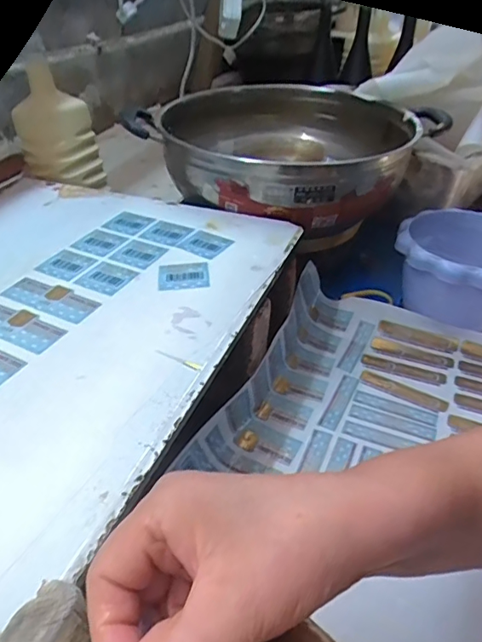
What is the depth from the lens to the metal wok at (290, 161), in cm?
67.2
